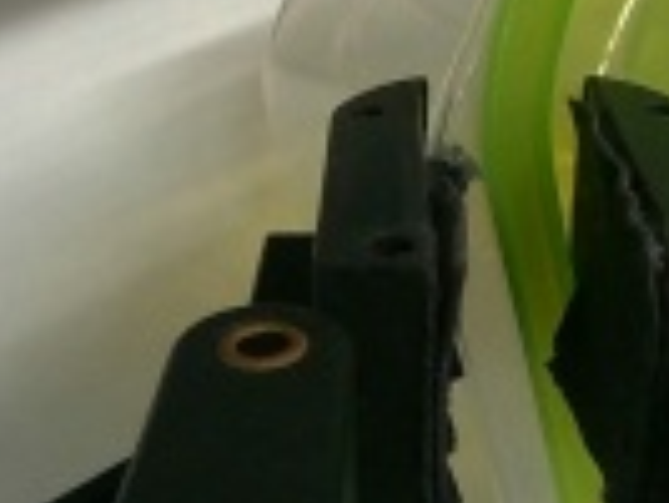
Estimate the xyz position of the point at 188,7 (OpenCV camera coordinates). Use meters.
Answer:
(-0.026, -0.044, 0.193)

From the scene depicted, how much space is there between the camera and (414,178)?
0.291 feet

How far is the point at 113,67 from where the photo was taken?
0.18 m

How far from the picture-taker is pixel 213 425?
67 millimetres

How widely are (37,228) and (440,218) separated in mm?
88

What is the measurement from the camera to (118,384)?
0.15 meters

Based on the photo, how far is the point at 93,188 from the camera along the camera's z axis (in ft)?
0.55

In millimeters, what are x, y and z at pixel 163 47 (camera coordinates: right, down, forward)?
(-29, -35, 187)

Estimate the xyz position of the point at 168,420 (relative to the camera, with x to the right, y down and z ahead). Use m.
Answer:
(-0.010, 0.010, 0.067)

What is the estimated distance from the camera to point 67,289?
0.16m

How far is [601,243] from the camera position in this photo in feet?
0.30

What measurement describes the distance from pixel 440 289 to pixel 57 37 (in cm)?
11.8

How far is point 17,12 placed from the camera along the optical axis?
184 millimetres

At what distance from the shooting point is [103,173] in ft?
0.56
